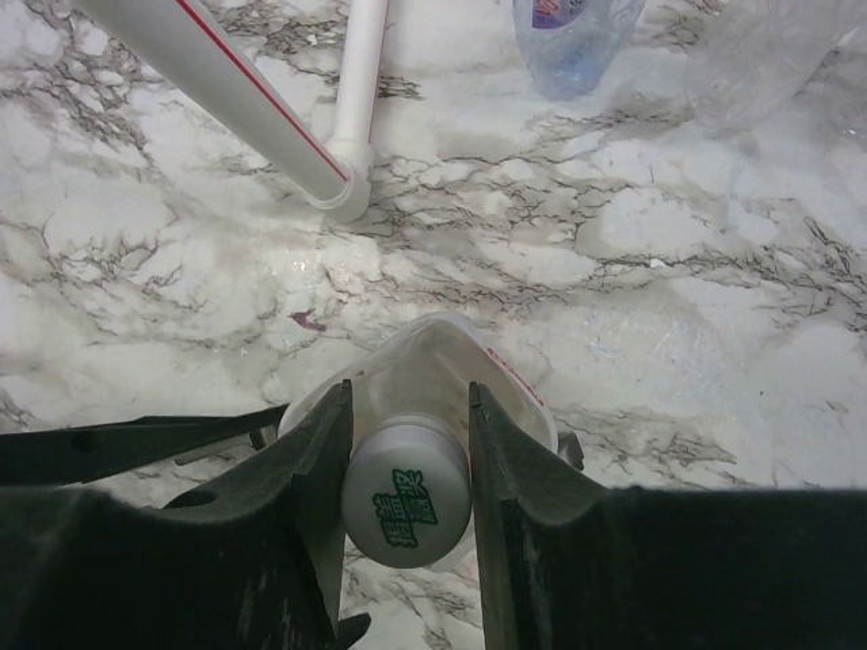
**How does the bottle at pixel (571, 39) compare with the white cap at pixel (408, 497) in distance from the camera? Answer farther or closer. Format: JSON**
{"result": "farther"}

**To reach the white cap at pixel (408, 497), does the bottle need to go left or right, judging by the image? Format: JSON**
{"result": "left"}

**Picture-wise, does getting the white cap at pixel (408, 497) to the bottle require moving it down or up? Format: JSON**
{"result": "up"}

